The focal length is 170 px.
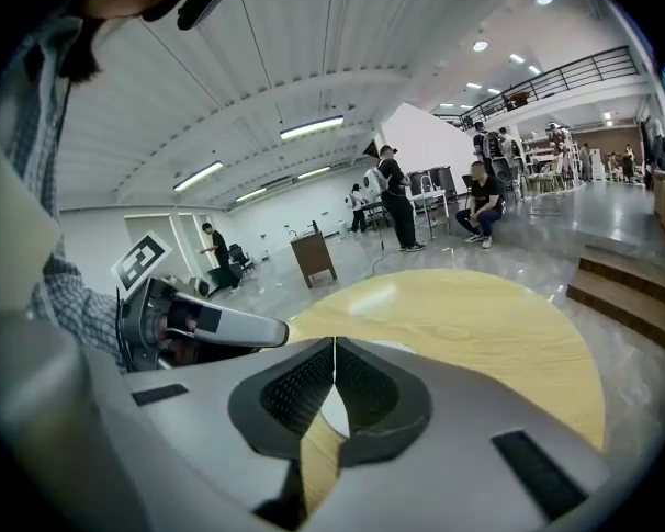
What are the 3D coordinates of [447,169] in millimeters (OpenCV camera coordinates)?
(2842, -2374, 3251)

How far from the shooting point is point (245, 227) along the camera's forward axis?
4783mm

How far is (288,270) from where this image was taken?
3778 mm

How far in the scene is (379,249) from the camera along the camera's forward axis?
9.821 ft

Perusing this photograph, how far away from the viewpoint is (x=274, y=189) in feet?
14.812

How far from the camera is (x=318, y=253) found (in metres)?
2.251

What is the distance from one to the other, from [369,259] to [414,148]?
3034 millimetres

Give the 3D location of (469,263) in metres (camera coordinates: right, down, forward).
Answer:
(1.479, -0.012, 1.501)

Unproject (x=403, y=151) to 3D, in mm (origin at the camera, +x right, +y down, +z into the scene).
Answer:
(1628, -2619, 3175)

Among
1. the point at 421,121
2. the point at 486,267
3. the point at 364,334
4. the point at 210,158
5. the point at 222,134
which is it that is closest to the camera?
the point at 364,334

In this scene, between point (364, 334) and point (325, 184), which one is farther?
point (325, 184)

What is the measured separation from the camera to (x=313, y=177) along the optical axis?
4.498 metres

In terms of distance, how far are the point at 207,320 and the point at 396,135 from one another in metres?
4.515

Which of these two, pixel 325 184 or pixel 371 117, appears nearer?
pixel 371 117

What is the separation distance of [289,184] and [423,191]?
3639mm

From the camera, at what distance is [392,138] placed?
120.41 inches

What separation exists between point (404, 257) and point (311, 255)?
132.9 cm

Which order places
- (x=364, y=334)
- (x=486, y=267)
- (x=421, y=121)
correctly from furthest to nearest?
(x=421, y=121) > (x=486, y=267) > (x=364, y=334)

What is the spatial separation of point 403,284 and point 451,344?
210 millimetres

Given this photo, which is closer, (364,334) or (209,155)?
(364,334)

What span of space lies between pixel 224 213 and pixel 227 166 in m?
1.946

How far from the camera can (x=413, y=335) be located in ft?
0.839

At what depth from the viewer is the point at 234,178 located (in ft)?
12.359
